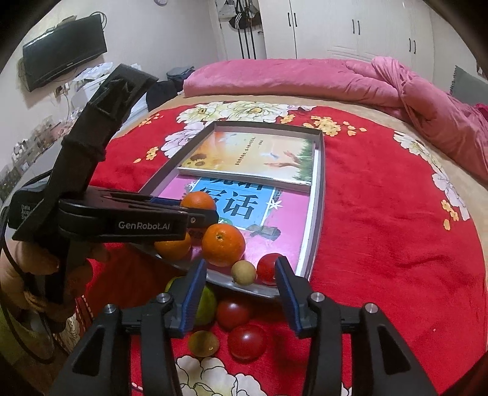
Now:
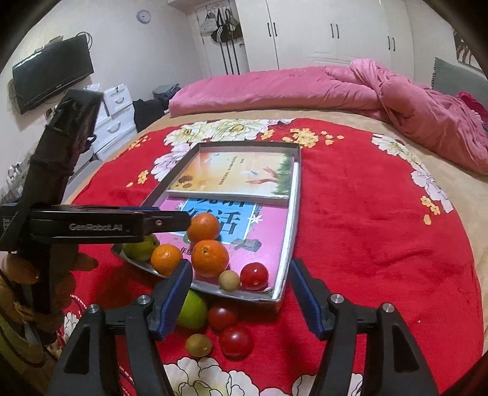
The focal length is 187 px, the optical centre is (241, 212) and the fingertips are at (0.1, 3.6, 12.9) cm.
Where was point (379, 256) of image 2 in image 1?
[402, 258]
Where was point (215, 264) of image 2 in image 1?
[230, 253]
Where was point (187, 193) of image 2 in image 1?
[200, 172]
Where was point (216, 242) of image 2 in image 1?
[231, 228]
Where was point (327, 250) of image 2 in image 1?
[351, 246]
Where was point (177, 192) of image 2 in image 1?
[188, 169]
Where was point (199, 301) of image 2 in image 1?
[209, 294]
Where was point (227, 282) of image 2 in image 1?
[242, 274]
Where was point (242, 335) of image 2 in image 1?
[254, 335]
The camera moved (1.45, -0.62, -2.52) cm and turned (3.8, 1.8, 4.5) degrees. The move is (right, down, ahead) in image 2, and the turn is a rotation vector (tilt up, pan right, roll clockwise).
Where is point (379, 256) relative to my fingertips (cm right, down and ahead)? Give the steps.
In image 1: (402, 258)
Lens distortion: too large to triangulate
Depth ≈ 18.0 cm
Right of the camera ≈ 17.0 cm
Down from the camera ≈ 5.4 cm
Offset = (right, down, depth) - fingertips = (17.0, 5.4, 18.0) - (0.1, 3.6, 12.9) = (16.9, 1.8, 5.1) cm
Is that point where the fingertips would close? no
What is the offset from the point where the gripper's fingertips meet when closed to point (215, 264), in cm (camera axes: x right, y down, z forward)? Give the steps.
In image 1: (230, 253)
Lens distortion: small
With the camera's turn undone = (230, 253) rotated by (-3.8, -1.8, -4.5) degrees = (228, 267)
Disparity in x = 228 - 215 = 13 px
Pixels from centre = 228 - 241 = -13 px
Depth = (focal length × move right - pixels from centre × move ahead) / disparity = (187 × 1.45 - (-13) × (-2.52)) / 13 = (271.15 - 32.76) / 13 = 238.39 / 13 = 18.3 cm
Right of the camera ≈ -2.7 cm
Down from the camera ≈ 5.3 cm
Offset = (right, down, depth) - fingertips = (-2.7, 5.3, 18.3) - (0.1, 3.6, 12.9) = (-2.8, 1.7, 5.4) cm
Is that point where the fingertips would close? no
